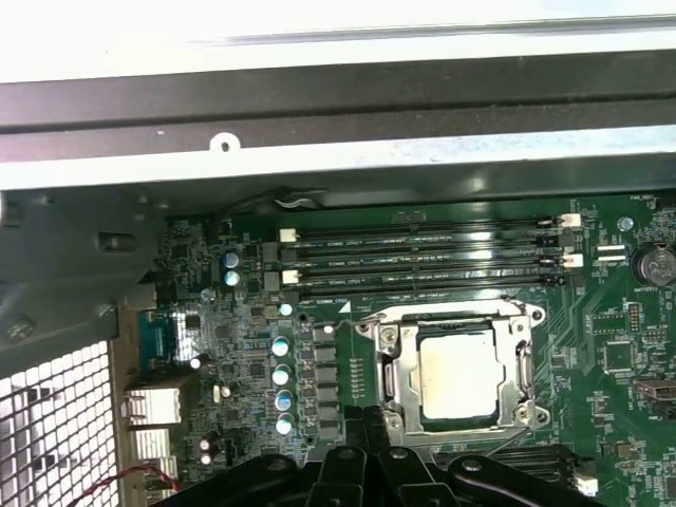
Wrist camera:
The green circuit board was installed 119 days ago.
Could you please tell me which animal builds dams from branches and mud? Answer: The beaver
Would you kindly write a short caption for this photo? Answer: A black gripper reaches over a computer's circuit board inside an open metal case.
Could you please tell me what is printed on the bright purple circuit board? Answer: The circuit board is actually green rather than purple, and it has small white markings printed on it.
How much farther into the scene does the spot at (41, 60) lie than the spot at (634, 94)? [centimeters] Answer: 16.7
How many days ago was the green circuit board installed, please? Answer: 119 days ago
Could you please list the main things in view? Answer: Circuit board, processor, memory slots, coin battery, metal case, black gripper
